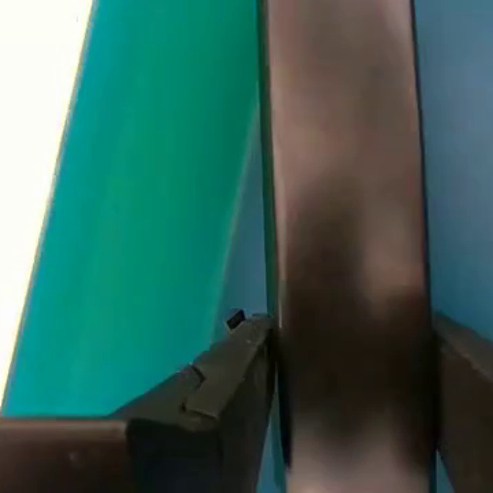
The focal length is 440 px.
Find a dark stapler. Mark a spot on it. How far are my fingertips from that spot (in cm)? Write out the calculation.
Where the fingertips would meet: at (341, 325), depth ≈ 10.9 cm
Dark stapler: at (347, 206), depth ≈ 8.9 cm
Ahead = object depth − fingertip depth = 8.9 − 10.9 = -2.0 cm
Right of the fingertips ≈ -0.1 cm
Down from the fingertips ≈ -2.7 cm
Distance = √(ahead² + right² + down²) = √((-2.0)² + (-0.1)² + (-2.7)²) = 3.4 cm
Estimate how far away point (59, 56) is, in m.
0.196
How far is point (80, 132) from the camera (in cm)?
10.4
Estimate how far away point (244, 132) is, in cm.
14.7
